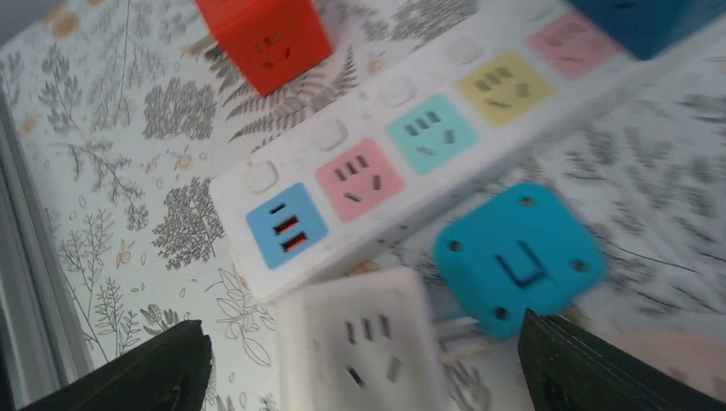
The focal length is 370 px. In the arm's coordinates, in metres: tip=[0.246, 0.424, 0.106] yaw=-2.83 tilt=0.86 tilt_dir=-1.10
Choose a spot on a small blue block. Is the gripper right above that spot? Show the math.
Small blue block: pixel (514, 255)
Spot straight below the gripper: (391, 345)
Error right in the picture ~ 0.052 m
Error up in the picture ~ 0.040 m
Picture right, in the arm's axes = (cos(yaw), sin(yaw)) = (cos(-2.83), sin(-2.83)) = (-0.952, -0.307)
Picture up, in the arm's axes = (-sin(yaw), cos(yaw)) = (0.307, -0.952)
Move = error right * picture right + error up * picture up = 0.052 * (-0.952, -0.307) + 0.040 * (0.307, -0.952) = (-0.037, -0.054) m
New position = tip + move = (0.246, 0.424) + (-0.037, -0.054) = (0.209, 0.370) m
Length of the move = sqrt((-0.037)**2 + (-0.054)**2) = 0.065 m
Lined up (within 0.02 m)? 0.065 >= 0.02, so no
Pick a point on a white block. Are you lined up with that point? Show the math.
White block: pixel (360, 343)
Spot straight below the gripper: (391, 345)
Error right in the picture ~ -0.011 m
Error up in the picture ~ 0.001 m
Picture right, in the arm's axes = (cos(yaw), sin(yaw)) = (cos(-2.83), sin(-2.83)) = (-0.952, -0.307)
Picture up, in the arm's axes = (-sin(yaw), cos(yaw)) = (0.307, -0.952)
Move = error right * picture right + error up * picture up = -0.011 * (-0.952, -0.307) + 0.001 * (0.307, -0.952) = (0.011, 0.002) m
New position = tip + move = (0.246, 0.424) + (0.011, 0.002) = (0.257, 0.426) m
Length of the move = sqrt(0.011**2 + 0.002**2) = 0.011 m
Lined up (within 0.02 m)? 0.011 < 0.02, so yes
